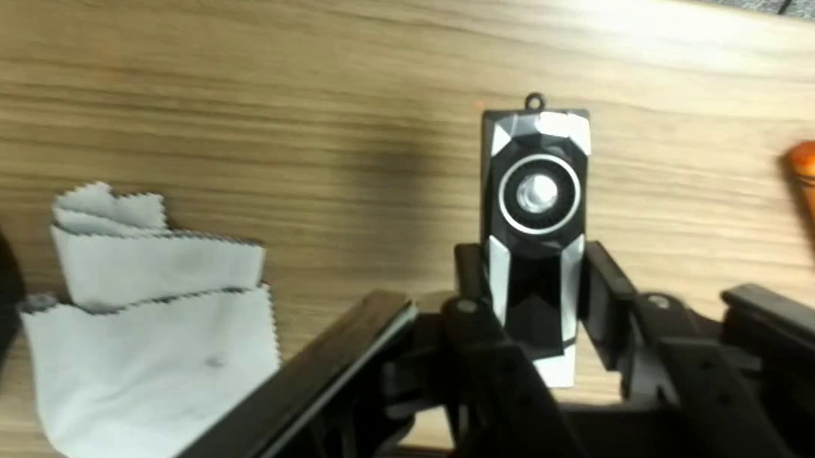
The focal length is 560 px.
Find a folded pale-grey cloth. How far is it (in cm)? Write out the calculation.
Position in the image: (155, 364)
Edges: (28, 343), (272, 308)
Size in the image = sqrt((272 - 28)**2 + (343 - 308)**2) = 246 px
Real size ~ 10.1 cm
Distance = focal length * real size / size in the image = 560 * 10.1 / 246 = 23.0 cm
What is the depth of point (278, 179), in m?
0.24
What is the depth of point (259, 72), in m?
0.22
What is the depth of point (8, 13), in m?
0.21
